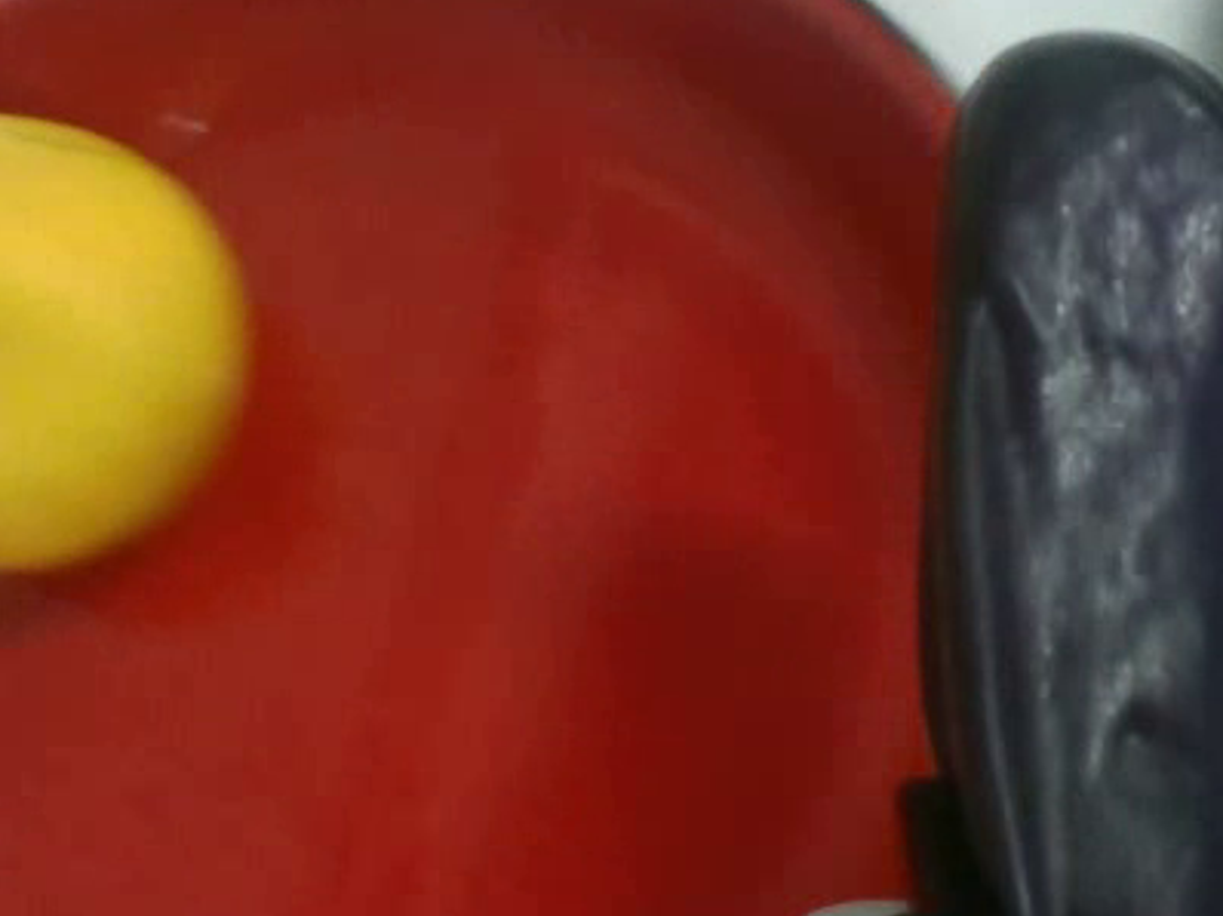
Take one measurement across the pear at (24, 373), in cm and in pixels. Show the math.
Physical size ≈ 7.0 cm
Edge pixels: (24, 118), (24, 570)
Size in the image = 570 − 118 = 452 px
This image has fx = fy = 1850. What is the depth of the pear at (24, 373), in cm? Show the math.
Depth = focal length × physical size / size in the image = 1850 × 7.0 / 452 = 28.7 cm
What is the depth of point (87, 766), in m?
0.32
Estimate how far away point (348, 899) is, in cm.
31.1
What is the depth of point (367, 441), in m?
0.32
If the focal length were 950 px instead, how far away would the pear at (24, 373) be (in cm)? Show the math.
Depth = focal length × physical size / size in the image = 950 × 7.0 / 452 = 14.7 cm
